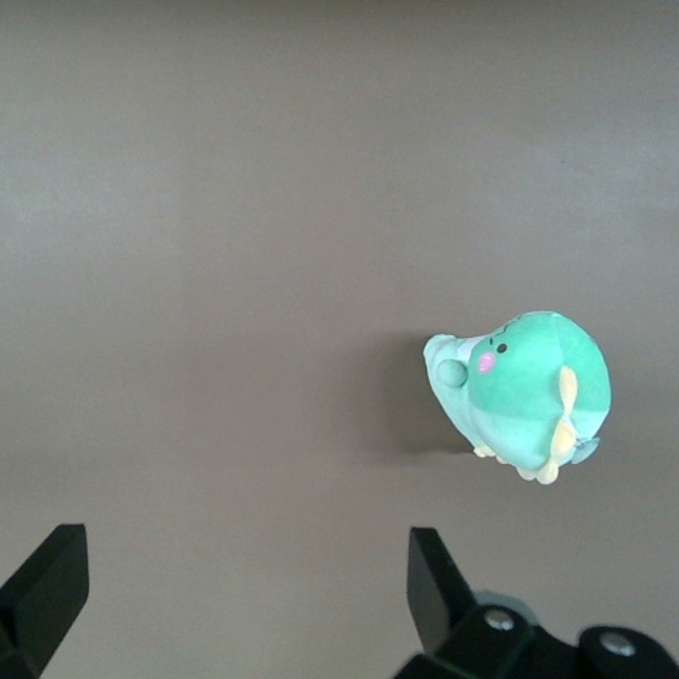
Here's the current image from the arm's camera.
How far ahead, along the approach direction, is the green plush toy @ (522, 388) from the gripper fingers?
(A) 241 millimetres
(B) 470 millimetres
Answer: (A)
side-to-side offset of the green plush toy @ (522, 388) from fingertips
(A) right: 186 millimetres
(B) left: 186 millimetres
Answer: (A)
